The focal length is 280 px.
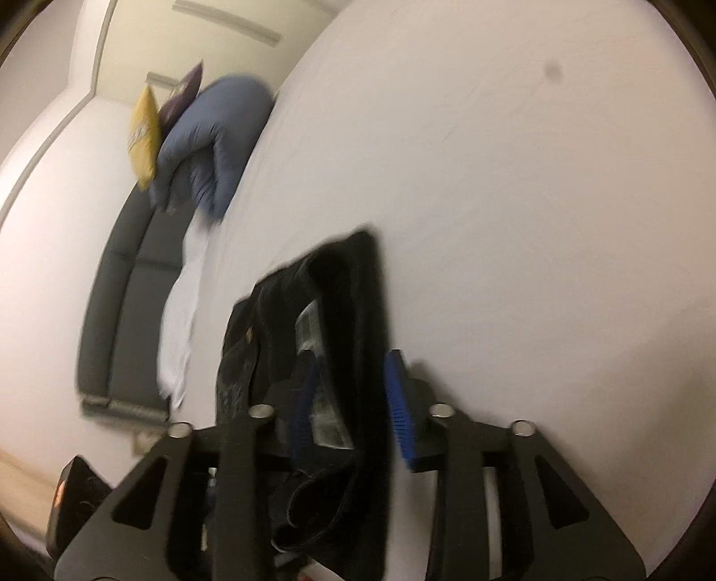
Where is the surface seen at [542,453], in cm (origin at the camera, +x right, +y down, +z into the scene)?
(5.2, 4.4, 5.6)

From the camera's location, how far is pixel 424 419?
7.8cm

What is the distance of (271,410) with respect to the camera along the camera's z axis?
78 mm

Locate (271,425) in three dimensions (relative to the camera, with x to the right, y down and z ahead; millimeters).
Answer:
(-26, 39, 74)

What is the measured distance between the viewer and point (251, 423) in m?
0.071

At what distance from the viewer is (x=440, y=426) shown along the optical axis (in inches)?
2.88

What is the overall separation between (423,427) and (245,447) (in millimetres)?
52

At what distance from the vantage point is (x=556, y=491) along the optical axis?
0.147ft

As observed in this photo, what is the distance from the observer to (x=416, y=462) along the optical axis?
6.6 cm

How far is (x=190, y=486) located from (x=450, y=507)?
0.211 ft

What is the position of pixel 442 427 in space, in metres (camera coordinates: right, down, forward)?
(0.025, 0.038, 0.072)

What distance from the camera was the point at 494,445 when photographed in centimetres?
6.5

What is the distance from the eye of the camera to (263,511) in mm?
45

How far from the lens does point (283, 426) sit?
76mm

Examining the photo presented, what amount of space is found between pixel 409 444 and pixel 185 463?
0.064 meters

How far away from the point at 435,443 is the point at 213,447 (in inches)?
2.52
